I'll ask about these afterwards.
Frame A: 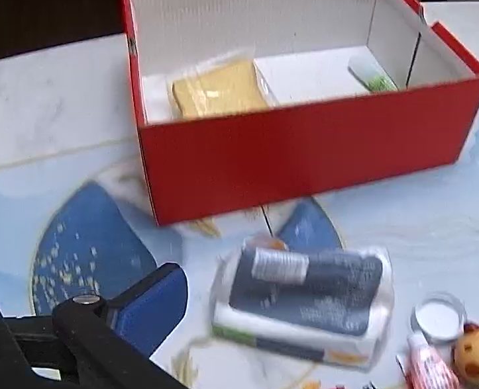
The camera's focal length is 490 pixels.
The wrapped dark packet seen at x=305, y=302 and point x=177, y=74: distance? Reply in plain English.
Best guess: 304 mm.
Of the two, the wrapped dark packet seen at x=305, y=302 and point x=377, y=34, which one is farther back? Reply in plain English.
Point x=377, y=34.
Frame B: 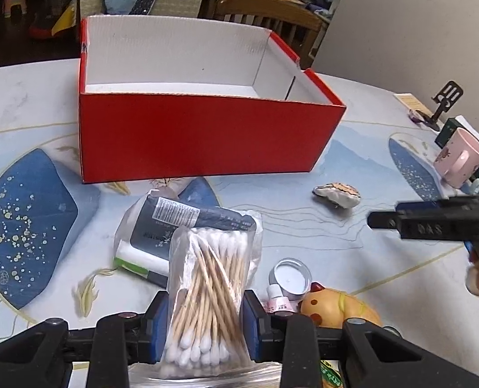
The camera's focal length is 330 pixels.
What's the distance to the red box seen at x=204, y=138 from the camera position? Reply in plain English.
About 324 mm.
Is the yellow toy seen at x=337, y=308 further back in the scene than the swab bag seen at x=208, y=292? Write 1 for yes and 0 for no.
1
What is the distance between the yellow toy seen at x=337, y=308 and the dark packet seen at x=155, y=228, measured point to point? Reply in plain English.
About 165 mm, straight-line.
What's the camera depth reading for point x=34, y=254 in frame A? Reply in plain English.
It's about 374 mm away.
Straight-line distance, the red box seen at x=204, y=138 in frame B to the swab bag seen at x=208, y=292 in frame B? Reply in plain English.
Close to 203 mm.
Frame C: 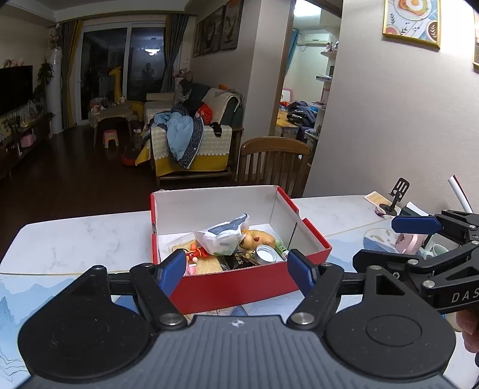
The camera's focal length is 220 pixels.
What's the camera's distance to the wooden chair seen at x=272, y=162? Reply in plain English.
About 1291 mm from the camera.
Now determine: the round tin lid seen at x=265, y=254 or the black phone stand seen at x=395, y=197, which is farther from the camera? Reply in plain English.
The black phone stand lies farther out.
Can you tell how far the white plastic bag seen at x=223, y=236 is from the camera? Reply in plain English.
It's 350 mm away.
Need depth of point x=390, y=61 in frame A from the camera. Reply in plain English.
509 mm from the camera.
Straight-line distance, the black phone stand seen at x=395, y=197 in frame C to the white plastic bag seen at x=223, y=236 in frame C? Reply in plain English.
Somewhere around 690 mm.
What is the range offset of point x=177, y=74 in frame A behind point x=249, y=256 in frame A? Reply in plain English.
Just about 217 mm.
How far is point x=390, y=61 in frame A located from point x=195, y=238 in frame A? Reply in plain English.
roughly 295 mm
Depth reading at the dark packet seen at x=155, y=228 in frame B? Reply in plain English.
Depth: 253 mm.
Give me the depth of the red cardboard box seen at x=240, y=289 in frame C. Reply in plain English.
Somewhere near 313 mm.
